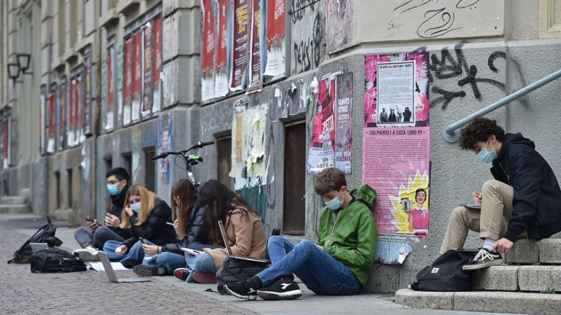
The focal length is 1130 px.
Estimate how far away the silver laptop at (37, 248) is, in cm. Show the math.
Edge pixels: (31, 248), (47, 243)
True size ≈ 19.9 cm
Apparent size = sqrt((47 - 31)^2 + (248 - 243)^2) = 17 px
Distance from the camera = focal length * true size / apparent size = 1130 * 19.9 / 17 = 1322.8 cm
